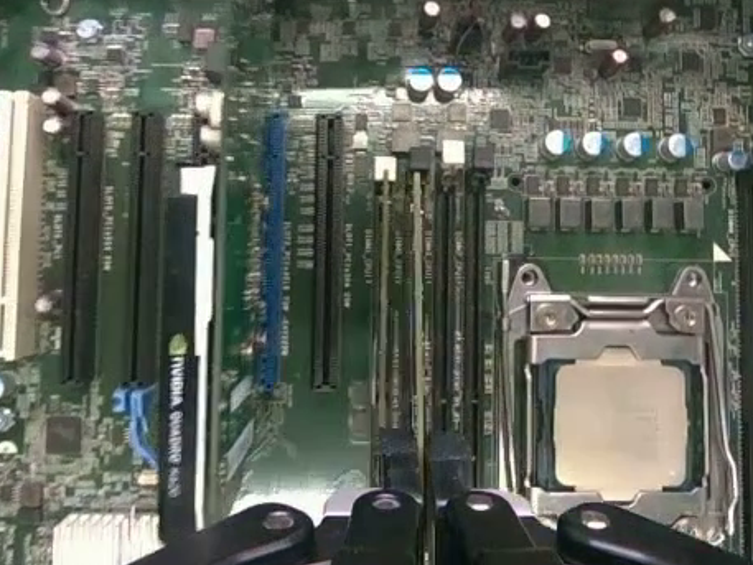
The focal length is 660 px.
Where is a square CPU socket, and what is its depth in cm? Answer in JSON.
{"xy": [622, 424], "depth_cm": 21.0}
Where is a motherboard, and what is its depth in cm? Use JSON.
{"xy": [486, 234], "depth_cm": 22.1}
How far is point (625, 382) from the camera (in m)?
0.211
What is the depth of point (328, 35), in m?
0.225
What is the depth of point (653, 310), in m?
0.216
